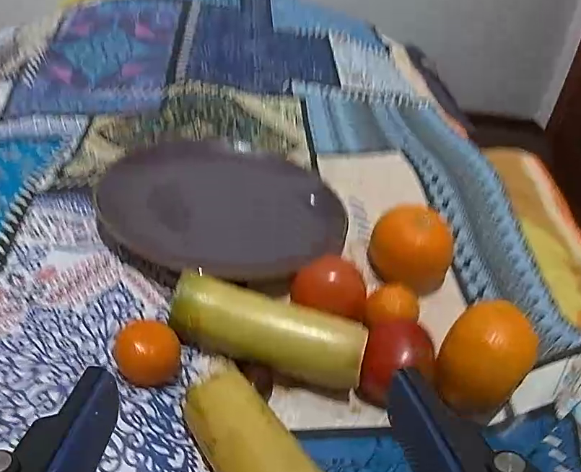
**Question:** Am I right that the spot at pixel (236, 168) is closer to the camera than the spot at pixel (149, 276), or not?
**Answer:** No

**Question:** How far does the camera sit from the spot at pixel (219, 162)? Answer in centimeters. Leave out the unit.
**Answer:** 38.7

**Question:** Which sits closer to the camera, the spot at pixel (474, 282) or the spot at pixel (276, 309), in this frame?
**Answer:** spot at pixel (276, 309)

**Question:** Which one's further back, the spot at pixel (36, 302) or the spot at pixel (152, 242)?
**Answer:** spot at pixel (152, 242)

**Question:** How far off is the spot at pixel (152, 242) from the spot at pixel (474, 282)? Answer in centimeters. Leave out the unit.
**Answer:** 24.0

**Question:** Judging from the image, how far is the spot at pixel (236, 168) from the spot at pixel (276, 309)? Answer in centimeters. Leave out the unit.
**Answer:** 18.7

